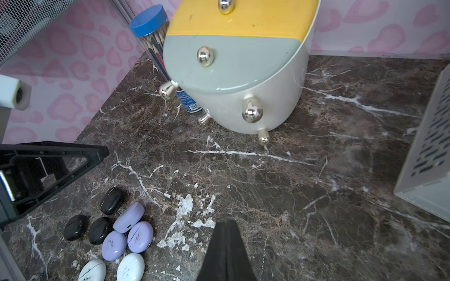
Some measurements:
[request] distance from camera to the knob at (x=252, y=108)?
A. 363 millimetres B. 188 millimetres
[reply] B
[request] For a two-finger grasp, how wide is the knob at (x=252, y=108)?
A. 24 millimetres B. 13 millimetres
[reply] A
